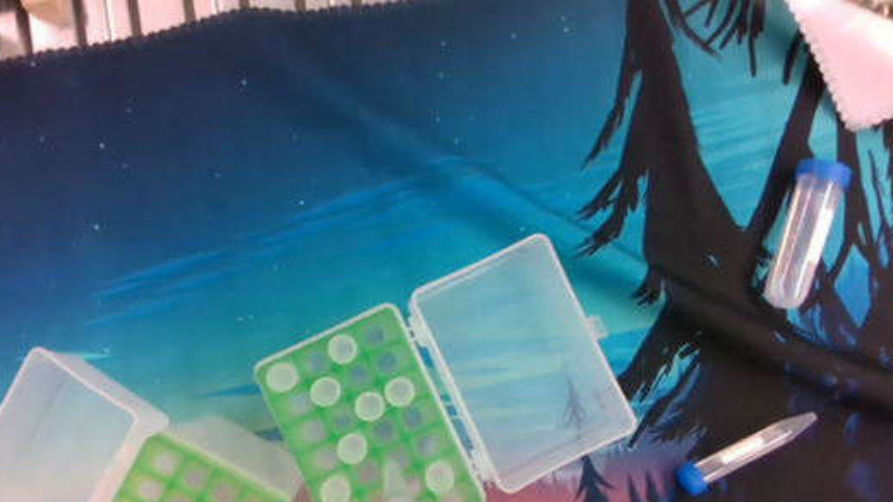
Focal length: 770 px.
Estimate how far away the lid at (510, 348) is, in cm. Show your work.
Real size ≈ 15.4 cm
Edge pixels: (471, 266), (565, 461)
Size in the image = √((565 − 471)² + (461 − 266)²) = 216 px
Distance = focal length × real size ÷ size in the image = 770 × 15.4 ÷ 216 = 54.9 cm
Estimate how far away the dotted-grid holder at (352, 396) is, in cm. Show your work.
Real size ≈ 8.5 cm
Edge pixels: (300, 468), (439, 402)
Size in the image = √((439 − 300)² + (468 − 402)²) = 154 px
Distance = focal length × real size ÷ size in the image = 770 × 8.5 ÷ 154 = 42.5 cm
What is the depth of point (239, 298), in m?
0.56
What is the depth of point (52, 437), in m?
0.55
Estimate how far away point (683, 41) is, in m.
0.56
